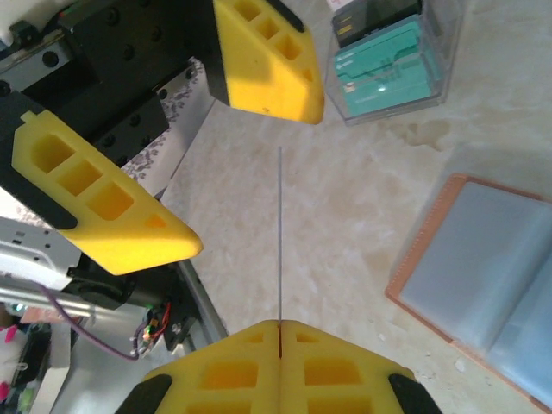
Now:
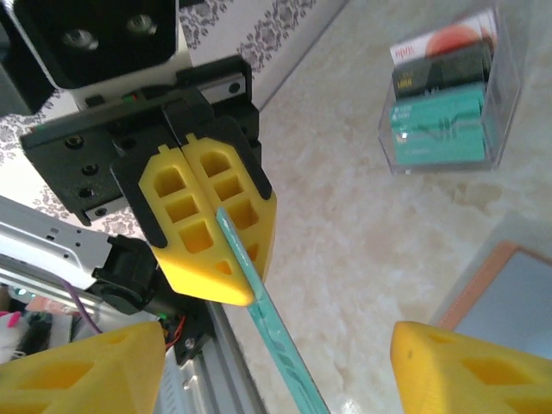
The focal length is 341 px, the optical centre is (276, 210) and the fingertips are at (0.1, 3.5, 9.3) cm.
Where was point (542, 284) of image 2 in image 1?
[491, 209]
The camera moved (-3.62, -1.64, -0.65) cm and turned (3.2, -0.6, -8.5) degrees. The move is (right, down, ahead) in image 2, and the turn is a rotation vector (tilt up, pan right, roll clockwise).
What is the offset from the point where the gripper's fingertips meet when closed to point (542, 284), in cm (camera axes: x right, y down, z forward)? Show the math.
In image 1: (491, 209)
Lens distortion: small
Without the rotation = (491, 209) rotated by (-3.2, 0.6, 8.5) degrees = (493, 260)
Disparity in x = 493 - 542 = -49 px
Pixels from centre = 493 - 276 = 217 px
Depth = (focal length * move right - pixels from centre * move ahead) / disparity = (341 * (-3.62) - 217 * (-0.65)) / (-49) = (-1234.42 - (-141.05)) / (-49) = -1093.37 / (-49) = 22.3 cm
Right of the camera: about 17.7 cm
Down from the camera: about 4.9 cm
Offset = (right, down, depth) - fingertips = (17.7, 4.9, 22.3) - (0.1, 3.5, 9.3) = (17.6, 1.4, 13.0) cm
Between the fingers? no
